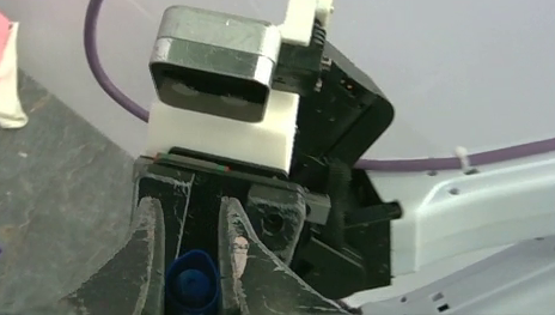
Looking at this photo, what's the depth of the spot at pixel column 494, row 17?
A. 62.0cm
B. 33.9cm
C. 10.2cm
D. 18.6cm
A.

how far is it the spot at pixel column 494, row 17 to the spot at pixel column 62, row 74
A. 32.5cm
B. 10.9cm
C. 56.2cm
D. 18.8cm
C.

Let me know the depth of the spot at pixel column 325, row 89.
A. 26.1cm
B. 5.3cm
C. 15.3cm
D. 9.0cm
A.

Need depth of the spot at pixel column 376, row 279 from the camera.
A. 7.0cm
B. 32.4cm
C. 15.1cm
B.

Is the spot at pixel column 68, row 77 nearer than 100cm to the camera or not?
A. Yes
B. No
A.

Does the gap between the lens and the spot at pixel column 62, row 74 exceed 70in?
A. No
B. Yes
A.

